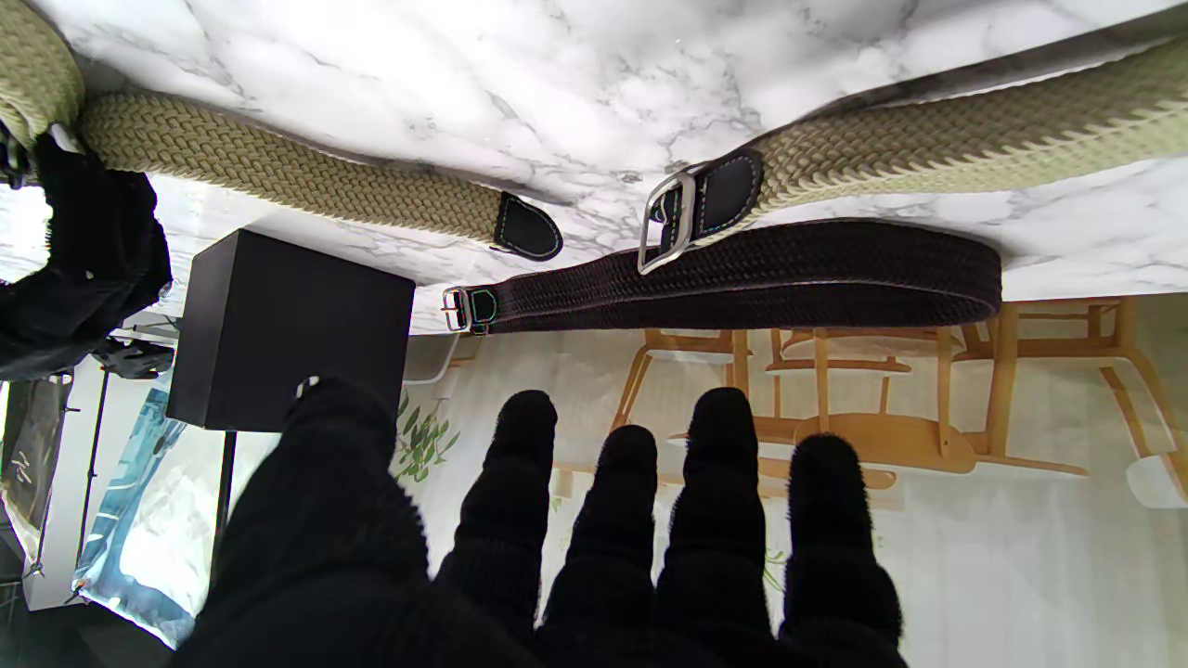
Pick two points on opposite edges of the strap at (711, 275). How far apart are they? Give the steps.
Real size ≈ 32.7 cm
Opposite edges: (511, 278), (1001, 271)
Size in the image = √((1001 − 511)² + (278 − 271)²) = 490 px
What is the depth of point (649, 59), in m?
0.163
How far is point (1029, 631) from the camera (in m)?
0.474
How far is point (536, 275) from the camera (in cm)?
41.0
